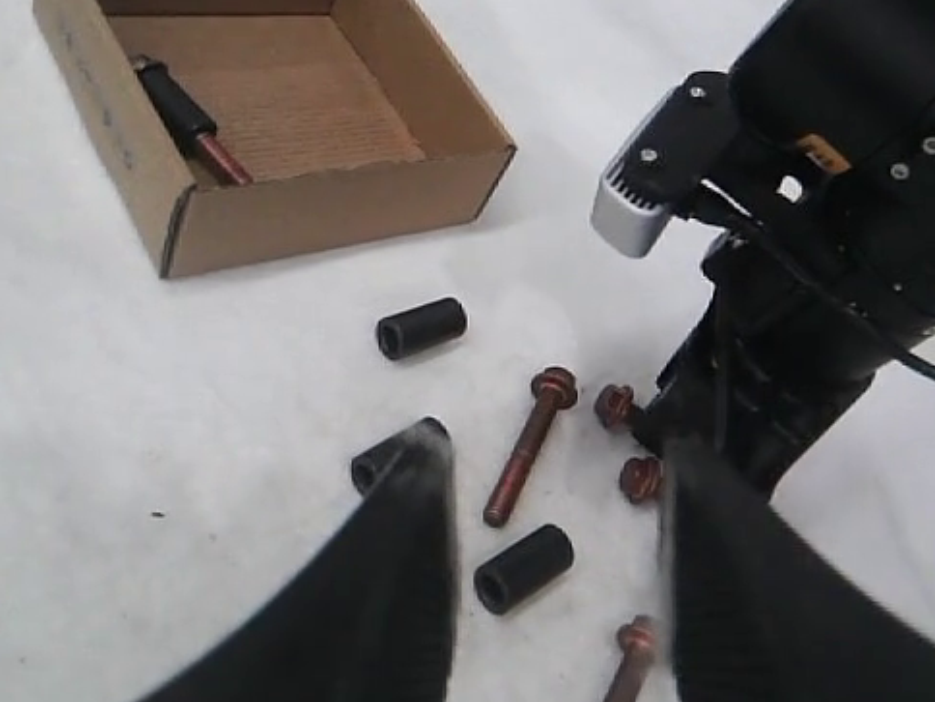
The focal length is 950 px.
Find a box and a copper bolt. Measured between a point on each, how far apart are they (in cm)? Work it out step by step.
Box: pixel (290, 29), depth ≈ 47.5 cm
Copper bolt: pixel (553, 387), depth ≈ 38.2 cm
Offset in the image plane ≈ 21.0 cm
Depth offset = 47.5 - 38.2 = 9.3 cm
Total distance = √(offset in the image plane² + depth offset²) = √(21.0² + 9.3²) = 23.0 cm
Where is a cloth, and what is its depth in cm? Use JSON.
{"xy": [145, 439], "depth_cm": 30.8}
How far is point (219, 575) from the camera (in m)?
0.291
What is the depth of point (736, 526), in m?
0.093
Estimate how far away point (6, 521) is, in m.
0.275
